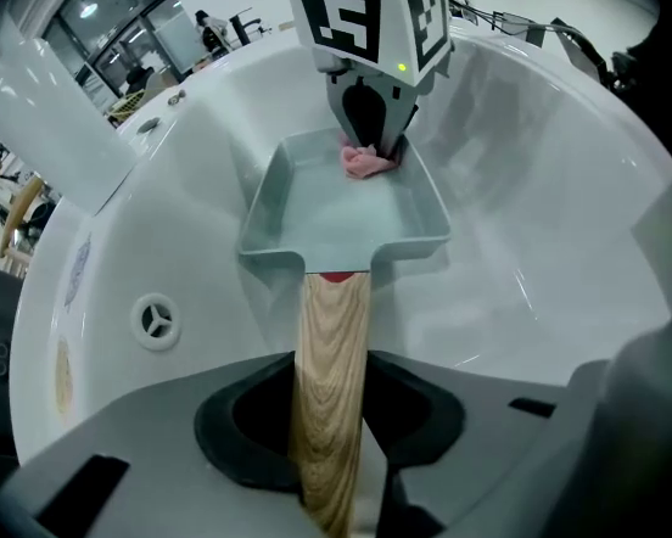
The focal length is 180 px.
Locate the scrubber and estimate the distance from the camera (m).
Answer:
[365,162], 0.190 m

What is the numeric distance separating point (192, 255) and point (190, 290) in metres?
0.024

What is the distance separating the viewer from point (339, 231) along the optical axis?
6.63 inches

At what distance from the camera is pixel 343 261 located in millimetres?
118

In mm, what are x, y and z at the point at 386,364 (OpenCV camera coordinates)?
(23, 44, 78)

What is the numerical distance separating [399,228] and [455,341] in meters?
0.111

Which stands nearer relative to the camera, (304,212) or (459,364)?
(459,364)

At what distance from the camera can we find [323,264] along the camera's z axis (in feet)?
0.379

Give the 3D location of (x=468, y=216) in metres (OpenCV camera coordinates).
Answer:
(0.146, -0.057, 0.175)

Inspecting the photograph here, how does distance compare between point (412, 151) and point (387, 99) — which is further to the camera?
point (412, 151)

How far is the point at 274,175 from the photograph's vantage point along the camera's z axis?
0.650 ft

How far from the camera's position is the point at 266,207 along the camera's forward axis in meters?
0.178

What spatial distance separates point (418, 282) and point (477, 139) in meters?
0.170

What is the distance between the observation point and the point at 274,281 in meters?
0.170

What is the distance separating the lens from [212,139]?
13.1cm

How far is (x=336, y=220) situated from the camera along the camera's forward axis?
17.5 cm

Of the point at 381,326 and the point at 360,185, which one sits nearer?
the point at 381,326

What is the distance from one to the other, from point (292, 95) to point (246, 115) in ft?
0.219
